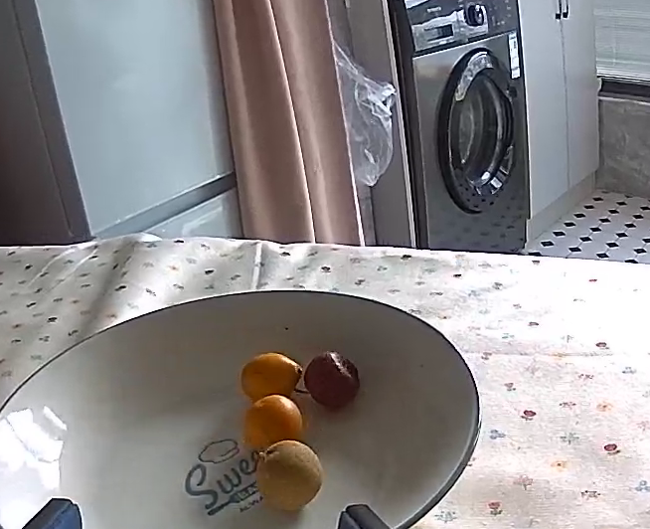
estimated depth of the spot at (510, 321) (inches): 16.2
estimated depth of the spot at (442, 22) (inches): 68.9
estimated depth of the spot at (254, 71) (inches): 50.3
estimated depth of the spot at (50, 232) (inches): 45.0
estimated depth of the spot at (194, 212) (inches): 49.9
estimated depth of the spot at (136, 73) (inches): 44.6
